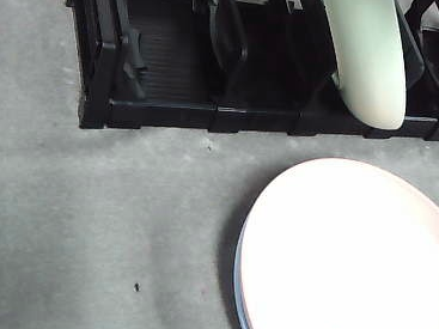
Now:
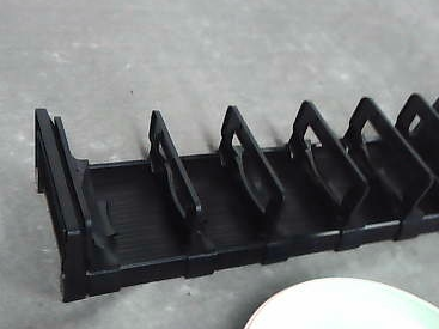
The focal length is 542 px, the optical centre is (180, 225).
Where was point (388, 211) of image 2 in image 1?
[428, 107]
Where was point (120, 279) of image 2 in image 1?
[142, 116]
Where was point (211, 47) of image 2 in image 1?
out of view
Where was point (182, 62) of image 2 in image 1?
out of view
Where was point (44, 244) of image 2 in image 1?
[66, 63]
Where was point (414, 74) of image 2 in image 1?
out of view
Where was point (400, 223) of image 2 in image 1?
[437, 121]
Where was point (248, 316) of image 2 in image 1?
[264, 183]
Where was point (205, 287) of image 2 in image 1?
[226, 145]
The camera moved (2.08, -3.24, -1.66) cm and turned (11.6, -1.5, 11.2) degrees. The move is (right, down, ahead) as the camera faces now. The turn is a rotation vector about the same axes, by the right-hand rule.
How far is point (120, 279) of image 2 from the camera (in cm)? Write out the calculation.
Match in image 1: (142, 116)
Lens distortion: small
Corrected for the turn = (142, 116) rotated by (-11.6, 1.5, -11.2) degrees = (147, 234)
Parallax in y = 234 - 279 = -45 px
Pixels from centre = 234 - 225 = 9 px
Depth = (focal length * move down - pixels from centre * move ahead) / parallax = (542 * (-3.24) - 9 * (-1.66)) / (-45) = (-1756.08 - (-14.94)) / (-45) = -1741.14 / (-45) = 38.7 cm
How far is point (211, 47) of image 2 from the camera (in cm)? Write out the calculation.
Match in image 1: out of view, so can't triangulate
Depth ~ 61.8 cm
